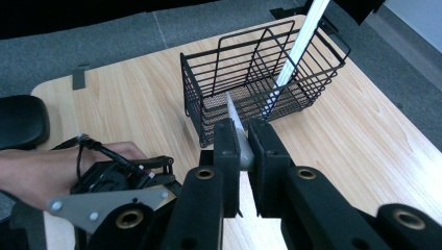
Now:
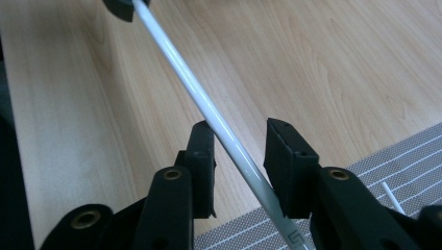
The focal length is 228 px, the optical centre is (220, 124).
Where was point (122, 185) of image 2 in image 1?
out of view
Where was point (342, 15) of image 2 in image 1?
[326, 155]
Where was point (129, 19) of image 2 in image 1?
moved
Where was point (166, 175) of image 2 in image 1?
on the gripper
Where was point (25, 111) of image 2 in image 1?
out of view
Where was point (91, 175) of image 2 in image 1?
out of view
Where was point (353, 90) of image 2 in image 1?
hidden
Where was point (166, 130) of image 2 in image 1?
out of view
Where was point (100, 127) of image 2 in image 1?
out of view
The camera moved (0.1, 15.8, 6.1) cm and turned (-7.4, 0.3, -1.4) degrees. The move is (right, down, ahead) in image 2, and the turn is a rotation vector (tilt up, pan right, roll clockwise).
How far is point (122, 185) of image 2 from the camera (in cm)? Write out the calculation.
Same point in image 1: out of view, so can't triangulate
Depth ≈ 20.6 cm
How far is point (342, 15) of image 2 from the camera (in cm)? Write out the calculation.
Same point in image 1: (326, 155)
Lens distortion: small
With the camera's turn undone = (326, 155) rotated by (7.4, -0.3, 1.4) degrees = (323, 128)
Disparity in y = 128 − 15 = 113 px
Pixels from centre = 128 − 124 = 4 px
Depth = (focal length × move down − pixels from centre × move ahead) ÷ disparity = (228 × 15.8 − 4 × 6.1) ÷ 113 = (3602.4 − 24.4) ÷ 113 = 3578 ÷ 113 = 31.7 cm
